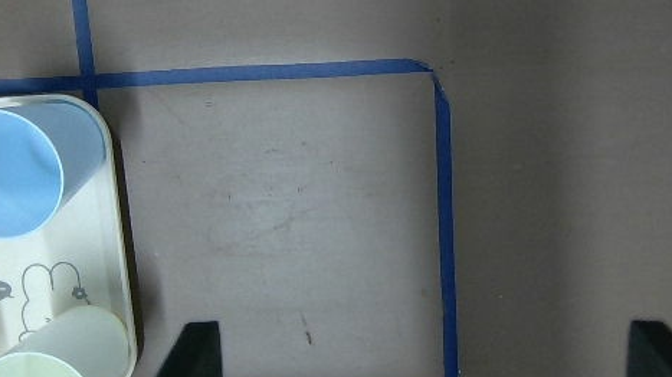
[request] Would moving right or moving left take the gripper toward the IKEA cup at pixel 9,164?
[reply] left
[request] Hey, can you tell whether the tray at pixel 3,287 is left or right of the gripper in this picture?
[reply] left
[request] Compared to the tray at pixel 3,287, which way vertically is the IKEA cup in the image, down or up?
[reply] up
